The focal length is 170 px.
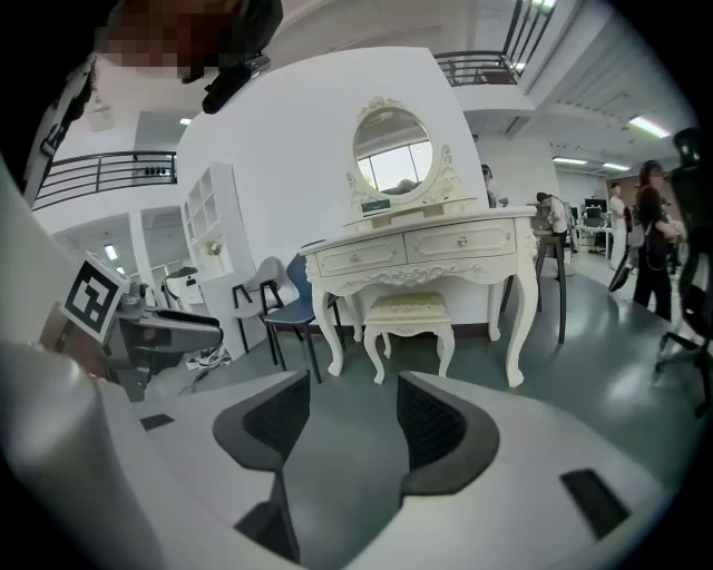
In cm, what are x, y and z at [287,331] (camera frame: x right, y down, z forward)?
(-57.9, 37.5, 134.7)

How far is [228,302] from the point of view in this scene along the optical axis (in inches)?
41.45

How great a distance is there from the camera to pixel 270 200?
993 mm

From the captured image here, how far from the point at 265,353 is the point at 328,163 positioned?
1.289 metres

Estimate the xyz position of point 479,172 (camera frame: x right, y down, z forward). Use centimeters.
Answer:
(53.1, -49.7, 53.7)

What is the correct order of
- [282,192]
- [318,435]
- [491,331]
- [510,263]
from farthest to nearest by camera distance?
[282,192], [491,331], [318,435], [510,263]

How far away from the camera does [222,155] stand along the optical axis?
3.385 feet

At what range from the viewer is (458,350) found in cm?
70.6

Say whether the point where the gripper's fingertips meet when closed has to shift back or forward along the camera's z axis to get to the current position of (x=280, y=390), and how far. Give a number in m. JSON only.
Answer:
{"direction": "back", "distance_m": 0.040}

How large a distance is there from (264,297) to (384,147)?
1.056 meters

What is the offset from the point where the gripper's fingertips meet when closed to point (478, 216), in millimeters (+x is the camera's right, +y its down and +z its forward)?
(320, -234, 247)

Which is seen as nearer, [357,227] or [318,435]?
[318,435]

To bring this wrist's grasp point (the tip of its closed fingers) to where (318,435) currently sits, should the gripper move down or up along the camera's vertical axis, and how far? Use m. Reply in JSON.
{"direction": "down", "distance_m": 0.493}

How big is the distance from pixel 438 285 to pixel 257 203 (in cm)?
129.9

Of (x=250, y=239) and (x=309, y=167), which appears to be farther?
(x=250, y=239)

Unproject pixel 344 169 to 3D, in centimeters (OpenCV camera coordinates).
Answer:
(-5.8, -61.6, 76.9)

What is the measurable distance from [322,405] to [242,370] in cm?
68.9

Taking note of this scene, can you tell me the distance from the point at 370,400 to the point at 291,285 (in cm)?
88.1

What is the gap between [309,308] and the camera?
827 millimetres

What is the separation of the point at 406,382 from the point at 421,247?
1.457 ft

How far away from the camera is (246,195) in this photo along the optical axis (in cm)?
104.9

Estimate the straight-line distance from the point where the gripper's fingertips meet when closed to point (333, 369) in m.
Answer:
0.780

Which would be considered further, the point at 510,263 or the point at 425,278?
the point at 425,278

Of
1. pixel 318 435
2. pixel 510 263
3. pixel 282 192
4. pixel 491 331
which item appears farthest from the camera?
pixel 282 192

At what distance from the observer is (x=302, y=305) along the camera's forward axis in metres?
0.898

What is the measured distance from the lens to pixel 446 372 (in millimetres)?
573

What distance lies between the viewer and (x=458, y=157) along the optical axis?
1.814 feet
